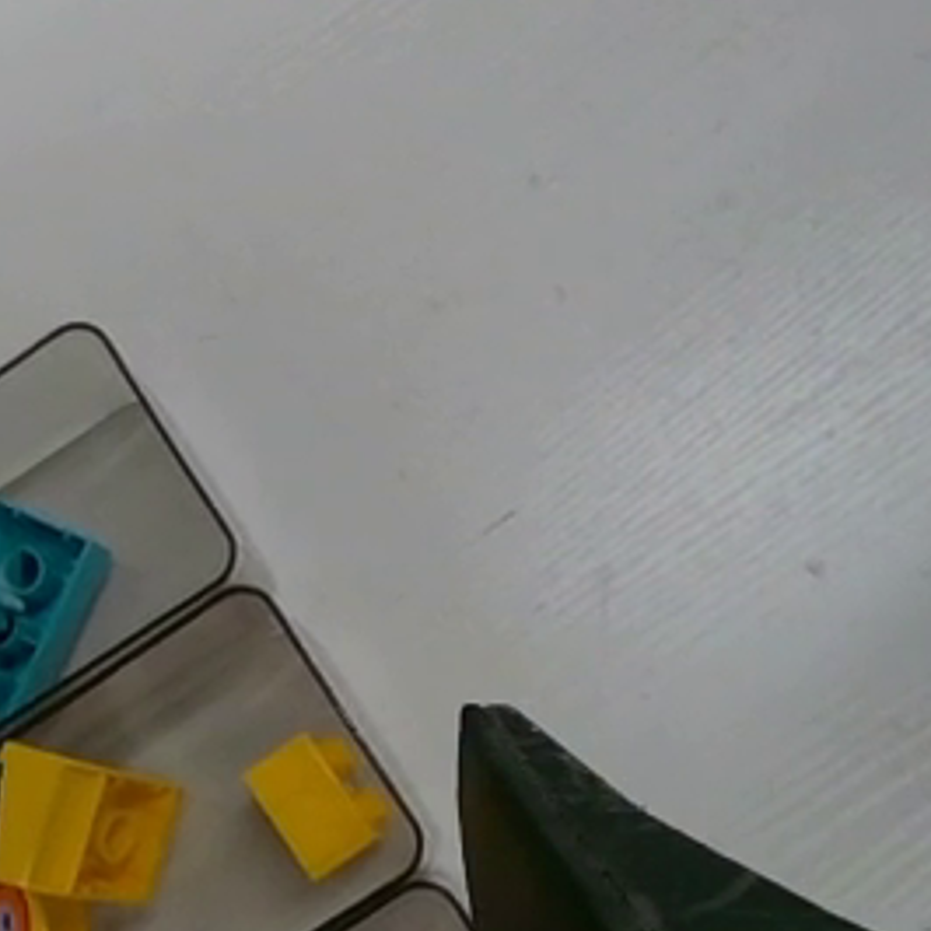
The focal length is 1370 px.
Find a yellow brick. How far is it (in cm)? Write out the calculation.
Position in the image: (323, 817)
Edge pixels: (284, 744), (358, 854)
Size in pixels = √((358 − 284)² + (854 − 744)²) = 133 px
Physical size ≈ 3.2 cm
Depth = focal length × physical size ÷ size in pixels = 1370 × 3.2 ÷ 133 = 33.0 cm
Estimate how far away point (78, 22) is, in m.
0.42
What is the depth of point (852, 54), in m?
0.38
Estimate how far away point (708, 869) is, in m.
0.10
